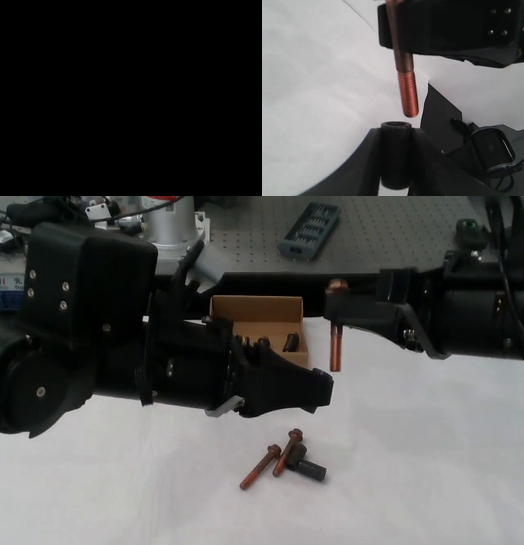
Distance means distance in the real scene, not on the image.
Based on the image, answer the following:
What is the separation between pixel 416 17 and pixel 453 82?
2.025ft

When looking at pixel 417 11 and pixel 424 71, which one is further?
pixel 424 71

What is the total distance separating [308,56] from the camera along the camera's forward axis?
0.432 m

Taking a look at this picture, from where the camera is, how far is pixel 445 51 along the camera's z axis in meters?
0.105

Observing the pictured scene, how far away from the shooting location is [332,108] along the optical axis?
0.391 meters

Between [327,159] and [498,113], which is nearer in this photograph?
[327,159]

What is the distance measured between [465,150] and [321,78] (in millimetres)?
334

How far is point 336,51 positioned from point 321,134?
0.230 metres

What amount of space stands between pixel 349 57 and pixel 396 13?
16.84 inches

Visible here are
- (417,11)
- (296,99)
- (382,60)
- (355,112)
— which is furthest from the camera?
(382,60)

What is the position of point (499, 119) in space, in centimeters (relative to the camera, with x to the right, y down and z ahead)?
(36.8, 10.4, 70.4)

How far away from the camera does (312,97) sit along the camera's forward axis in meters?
0.376

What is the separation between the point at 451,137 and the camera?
1.927ft

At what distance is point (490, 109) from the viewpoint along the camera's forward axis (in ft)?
2.284

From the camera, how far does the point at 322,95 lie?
39.3 cm

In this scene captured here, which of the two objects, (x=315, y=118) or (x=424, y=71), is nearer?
(x=315, y=118)

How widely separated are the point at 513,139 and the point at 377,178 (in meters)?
0.394

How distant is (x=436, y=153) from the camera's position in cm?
8.7

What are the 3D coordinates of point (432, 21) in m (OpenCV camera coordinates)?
(0.020, -0.034, 0.101)

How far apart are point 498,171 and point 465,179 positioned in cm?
36.8

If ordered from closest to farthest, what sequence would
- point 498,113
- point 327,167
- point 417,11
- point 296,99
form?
point 417,11, point 327,167, point 296,99, point 498,113

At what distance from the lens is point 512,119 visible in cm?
69.0

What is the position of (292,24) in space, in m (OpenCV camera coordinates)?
(-0.227, -0.147, 0.458)
